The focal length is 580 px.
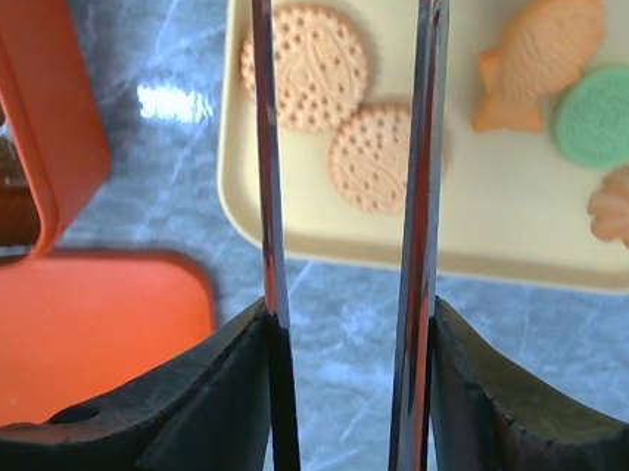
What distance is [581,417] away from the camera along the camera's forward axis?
0.071m

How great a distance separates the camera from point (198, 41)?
0.227m

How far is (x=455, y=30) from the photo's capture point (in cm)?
21.9

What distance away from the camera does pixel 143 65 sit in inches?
9.13

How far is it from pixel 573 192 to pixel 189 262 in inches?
7.07

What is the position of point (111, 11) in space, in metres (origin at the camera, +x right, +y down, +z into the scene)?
(-0.075, -0.083, 0.222)

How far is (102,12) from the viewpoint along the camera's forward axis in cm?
22.3

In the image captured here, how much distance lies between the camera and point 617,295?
28.5 centimetres

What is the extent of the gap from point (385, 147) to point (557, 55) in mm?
74

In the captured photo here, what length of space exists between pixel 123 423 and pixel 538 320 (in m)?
0.262

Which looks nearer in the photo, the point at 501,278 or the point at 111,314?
the point at 501,278

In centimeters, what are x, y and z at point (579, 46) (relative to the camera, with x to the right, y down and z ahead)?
(9.8, -7.0, 20.6)

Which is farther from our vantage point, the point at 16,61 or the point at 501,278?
the point at 501,278

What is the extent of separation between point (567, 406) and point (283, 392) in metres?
0.069

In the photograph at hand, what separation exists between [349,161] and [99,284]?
0.134 meters

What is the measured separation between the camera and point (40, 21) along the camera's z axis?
0.660 ft

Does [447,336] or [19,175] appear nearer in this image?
[447,336]

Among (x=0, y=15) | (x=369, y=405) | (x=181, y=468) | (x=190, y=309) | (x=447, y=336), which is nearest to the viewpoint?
(x=181, y=468)

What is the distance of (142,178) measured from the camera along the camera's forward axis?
0.840 feet

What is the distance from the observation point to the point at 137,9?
22.2 centimetres

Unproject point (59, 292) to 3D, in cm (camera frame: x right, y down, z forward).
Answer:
(-11.9, 2.7, 28.3)

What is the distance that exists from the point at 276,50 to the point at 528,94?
0.098 meters

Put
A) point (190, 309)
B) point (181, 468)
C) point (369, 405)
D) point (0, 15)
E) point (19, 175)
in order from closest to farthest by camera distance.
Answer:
point (181, 468) → point (0, 15) → point (19, 175) → point (190, 309) → point (369, 405)
